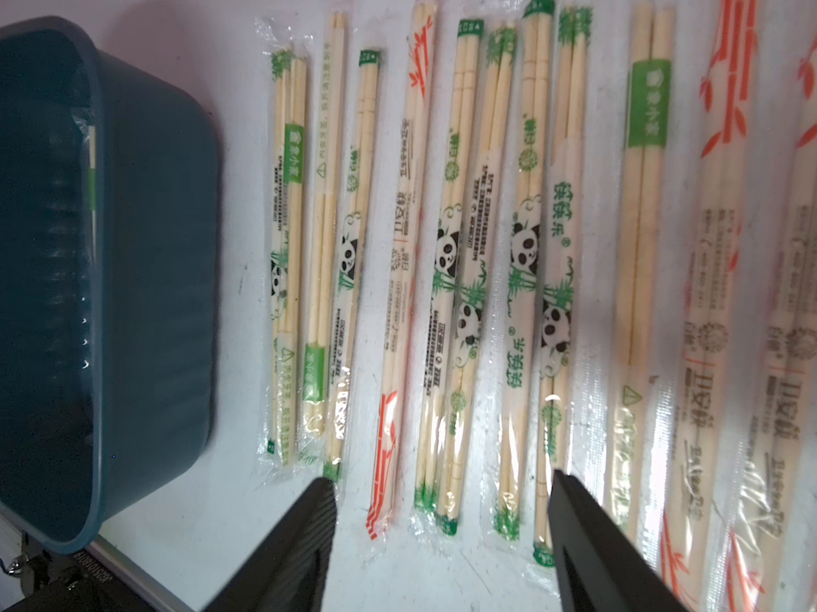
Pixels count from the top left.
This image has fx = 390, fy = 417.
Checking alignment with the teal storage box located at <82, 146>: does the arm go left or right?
Left.
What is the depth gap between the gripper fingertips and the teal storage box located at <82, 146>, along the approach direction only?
0.229 m.
